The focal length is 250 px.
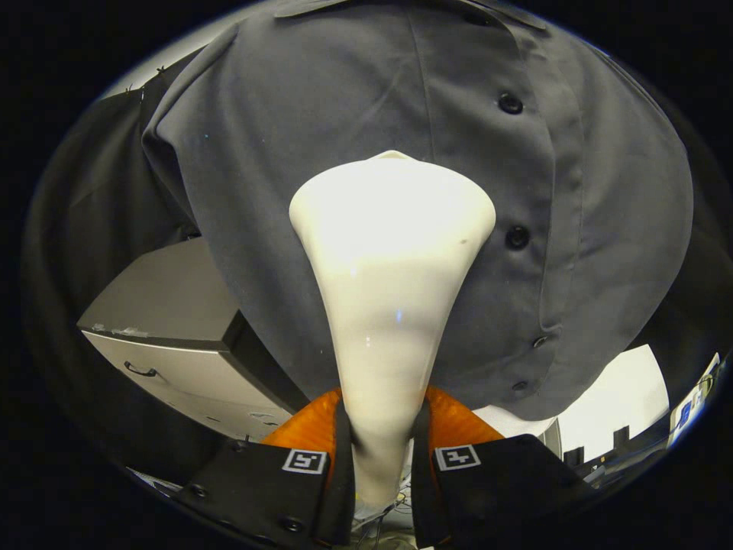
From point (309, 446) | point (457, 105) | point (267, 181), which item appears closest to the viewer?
point (309, 446)

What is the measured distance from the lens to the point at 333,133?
0.13 m

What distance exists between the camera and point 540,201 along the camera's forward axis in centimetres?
13.0

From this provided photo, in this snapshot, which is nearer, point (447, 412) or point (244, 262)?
point (447, 412)

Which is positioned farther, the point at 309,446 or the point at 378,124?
the point at 378,124

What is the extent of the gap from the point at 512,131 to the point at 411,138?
0.07 meters

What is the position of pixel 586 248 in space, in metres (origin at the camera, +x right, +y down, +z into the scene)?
(0.182, -0.027, 0.142)

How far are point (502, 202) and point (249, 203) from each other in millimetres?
172

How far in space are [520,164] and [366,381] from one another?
0.17 m

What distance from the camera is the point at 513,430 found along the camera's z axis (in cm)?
22.0

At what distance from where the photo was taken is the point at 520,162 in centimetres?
12.0

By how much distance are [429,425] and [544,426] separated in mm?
323

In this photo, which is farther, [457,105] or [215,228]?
[215,228]

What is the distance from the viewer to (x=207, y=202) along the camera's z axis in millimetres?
144

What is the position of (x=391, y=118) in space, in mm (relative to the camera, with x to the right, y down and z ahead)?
(13, -113, 123)

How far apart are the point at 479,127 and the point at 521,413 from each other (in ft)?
1.13

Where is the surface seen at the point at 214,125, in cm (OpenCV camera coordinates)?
(-11.9, -13.1, 12.3)

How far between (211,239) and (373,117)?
0.15 m

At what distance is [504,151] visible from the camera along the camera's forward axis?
0.12 m

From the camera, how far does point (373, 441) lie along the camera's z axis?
0.09 m

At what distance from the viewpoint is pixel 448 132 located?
121mm

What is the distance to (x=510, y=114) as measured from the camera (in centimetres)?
10.0

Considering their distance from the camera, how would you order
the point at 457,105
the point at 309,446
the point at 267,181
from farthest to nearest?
the point at 267,181, the point at 457,105, the point at 309,446
